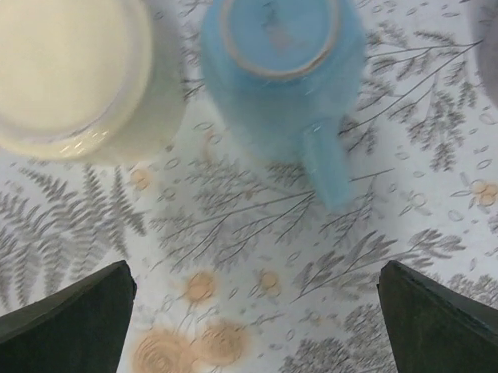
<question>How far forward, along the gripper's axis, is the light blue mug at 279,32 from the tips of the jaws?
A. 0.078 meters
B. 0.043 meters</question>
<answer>A. 0.078 meters</answer>
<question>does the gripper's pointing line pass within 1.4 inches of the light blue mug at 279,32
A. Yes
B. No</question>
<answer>B. No</answer>
